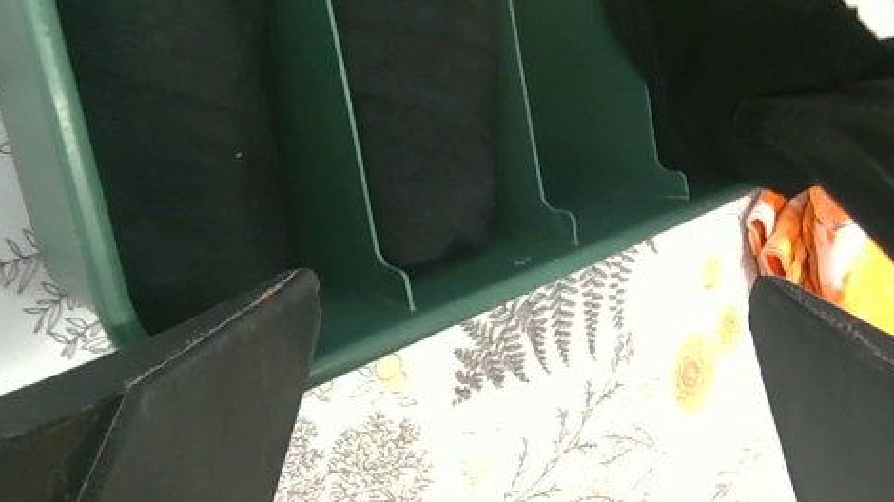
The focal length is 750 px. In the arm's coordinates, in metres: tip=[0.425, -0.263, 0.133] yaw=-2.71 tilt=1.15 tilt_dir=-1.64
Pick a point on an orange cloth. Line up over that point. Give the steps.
Orange cloth: pixel (805, 240)
Spot straight below the gripper: (432, 283)
Gap right in the picture ~ 0.313 m
Gap up in the picture ~ 0.010 m
Picture right, in the arm's axes = (cos(yaw), sin(yaw)) = (cos(-2.71), sin(-2.71)) = (-0.908, -0.418)
Picture up, in the arm's axes = (-sin(yaw), cos(yaw)) = (0.418, -0.908)
Move = gap right * picture right + gap up * picture up = 0.313 * (-0.908, -0.418) + 0.010 * (0.418, -0.908) = (-0.280, -0.140) m
Goal = tip + move = (0.425, -0.263) + (-0.280, -0.140) = (0.145, -0.403) m
Distance to move = sqrt((-0.280)**2 + (-0.140)**2) = 0.313 m
Lined up before moving (within 0.02 m)? 0.313 >= 0.02, so no
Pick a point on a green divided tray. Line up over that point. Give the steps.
Green divided tray: pixel (584, 185)
Spot straight below the gripper: (432, 283)
Gap right in the picture ~ 0.093 m
Gap up in the picture ~ 0.029 m
Picture right, in the arm's axes = (cos(yaw), sin(yaw)) = (cos(-2.71), sin(-2.71)) = (-0.908, -0.418)
Picture up, in the arm's axes = (-sin(yaw), cos(yaw)) = (0.418, -0.908)
Move = gap right * picture right + gap up * picture up = 0.093 * (-0.908, -0.418) + 0.029 * (0.418, -0.908) = (-0.072, -0.065) m
Goal = tip + move = (0.425, -0.263) + (-0.072, -0.065) = (0.353, -0.328) m
Distance to move = sqrt((-0.072)**2 + (-0.065)**2) = 0.097 m
Lined up before moving (within 0.02 m)? 0.097 >= 0.02, so no
